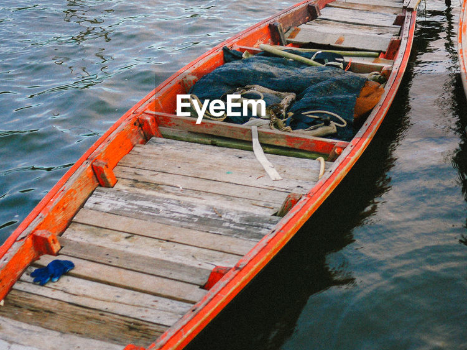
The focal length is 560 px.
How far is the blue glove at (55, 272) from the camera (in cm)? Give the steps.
Opposite edges: (33, 282), (72, 262)
Physical span ~ 38.8 cm
Span in pixels = sqrt((72 - 33)**2 + (282 - 262)**2) = 44 px
Depth = focal length * physical span / span in pixels = 560 * 38.8 / 44 = 493.8 cm
